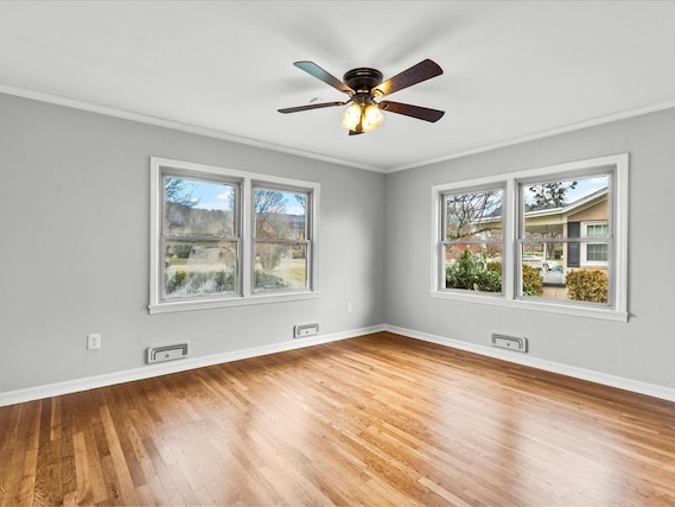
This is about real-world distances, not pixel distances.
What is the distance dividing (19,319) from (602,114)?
5453 mm

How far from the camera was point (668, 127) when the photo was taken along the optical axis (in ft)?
10.7

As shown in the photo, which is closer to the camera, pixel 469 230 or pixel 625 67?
pixel 625 67

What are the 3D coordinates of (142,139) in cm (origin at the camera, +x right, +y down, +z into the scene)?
(-192, -112, 354)

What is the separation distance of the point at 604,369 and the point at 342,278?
3.11 m

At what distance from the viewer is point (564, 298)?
13.2 ft

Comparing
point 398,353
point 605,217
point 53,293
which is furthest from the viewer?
point 398,353

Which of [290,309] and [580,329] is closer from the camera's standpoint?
[580,329]

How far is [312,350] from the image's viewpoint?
463 centimetres

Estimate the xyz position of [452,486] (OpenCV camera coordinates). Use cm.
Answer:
(62, 126, 200)

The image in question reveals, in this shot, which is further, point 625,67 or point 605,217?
point 605,217

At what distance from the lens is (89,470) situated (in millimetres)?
2064

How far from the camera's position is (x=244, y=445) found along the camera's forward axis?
2354 millimetres

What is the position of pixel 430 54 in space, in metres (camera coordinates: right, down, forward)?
(0.61, -1.32, 2.44)

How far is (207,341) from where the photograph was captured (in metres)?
3.98

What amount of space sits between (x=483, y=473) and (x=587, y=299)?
2.59 m

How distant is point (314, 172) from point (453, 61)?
2.66 metres

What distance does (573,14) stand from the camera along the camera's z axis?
205cm

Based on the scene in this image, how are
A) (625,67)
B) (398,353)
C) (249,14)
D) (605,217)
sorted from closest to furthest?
(249,14), (625,67), (605,217), (398,353)

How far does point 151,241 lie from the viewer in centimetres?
358

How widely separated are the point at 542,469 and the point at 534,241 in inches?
106

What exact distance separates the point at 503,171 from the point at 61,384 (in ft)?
16.5

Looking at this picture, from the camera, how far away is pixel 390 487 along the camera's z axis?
1983 millimetres
